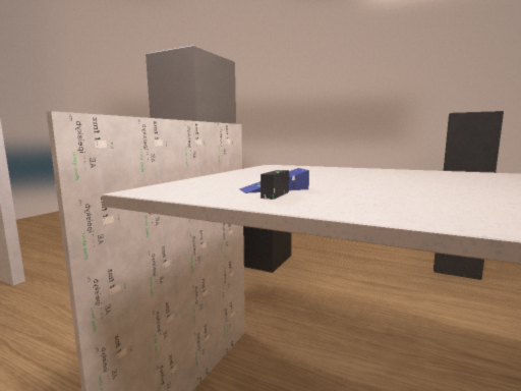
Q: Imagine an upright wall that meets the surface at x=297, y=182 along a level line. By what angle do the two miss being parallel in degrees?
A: 0°
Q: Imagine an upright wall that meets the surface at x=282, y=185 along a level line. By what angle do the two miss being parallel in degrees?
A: 0°
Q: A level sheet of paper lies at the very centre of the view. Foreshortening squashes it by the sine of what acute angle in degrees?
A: 10°
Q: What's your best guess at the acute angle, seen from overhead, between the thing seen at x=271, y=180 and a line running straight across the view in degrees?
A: 65°
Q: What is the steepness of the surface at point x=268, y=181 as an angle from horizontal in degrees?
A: 90°
